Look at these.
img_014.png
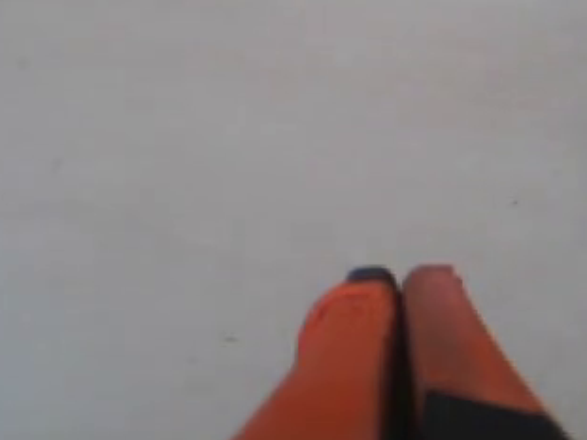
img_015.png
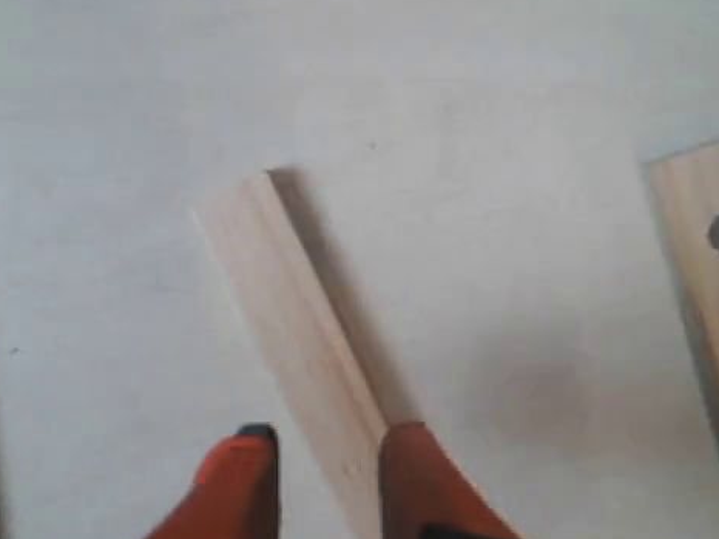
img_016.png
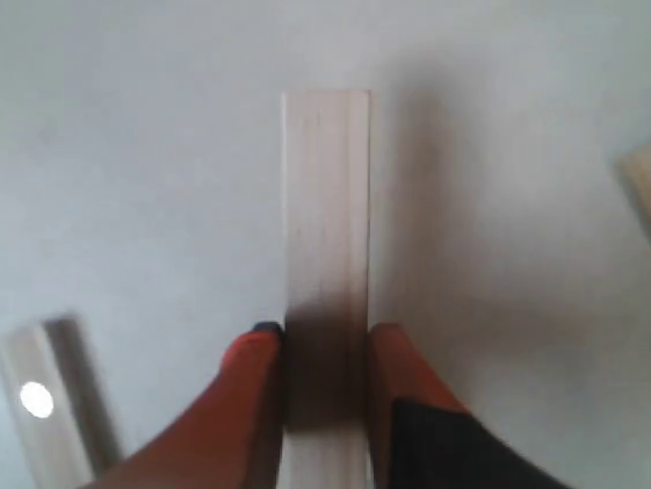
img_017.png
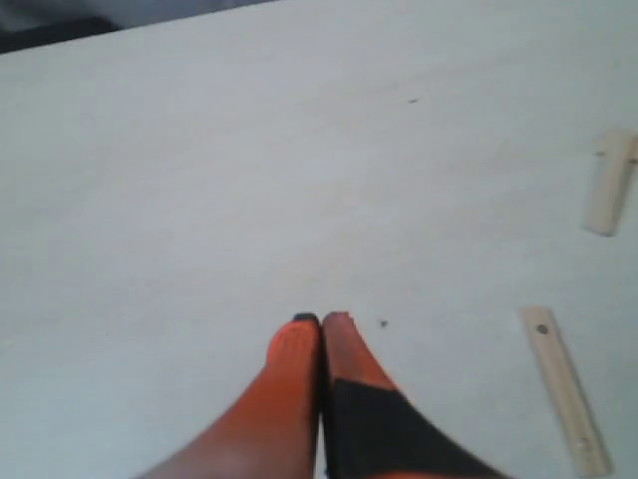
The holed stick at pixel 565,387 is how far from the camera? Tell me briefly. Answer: 33.6 cm, roughly.
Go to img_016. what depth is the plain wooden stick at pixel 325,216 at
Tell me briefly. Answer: Around 10.2 cm.
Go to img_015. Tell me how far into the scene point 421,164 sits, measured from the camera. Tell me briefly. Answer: Looks like 15.3 cm.
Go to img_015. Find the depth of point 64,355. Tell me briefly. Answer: Its depth is about 15.5 cm.
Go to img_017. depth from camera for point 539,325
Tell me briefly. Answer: Maybe 36.0 cm.
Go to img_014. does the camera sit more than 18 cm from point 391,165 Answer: yes
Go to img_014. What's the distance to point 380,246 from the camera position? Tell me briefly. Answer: Point 380,246 sits about 33.3 cm away.
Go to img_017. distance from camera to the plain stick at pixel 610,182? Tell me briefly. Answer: Approximately 41.5 cm.
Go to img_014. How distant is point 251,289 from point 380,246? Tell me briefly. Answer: About 4.7 cm apart.
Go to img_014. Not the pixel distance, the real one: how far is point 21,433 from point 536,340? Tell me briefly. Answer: Around 16.9 cm, point to point.
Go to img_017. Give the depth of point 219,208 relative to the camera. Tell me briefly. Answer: I'd say 43.3 cm.
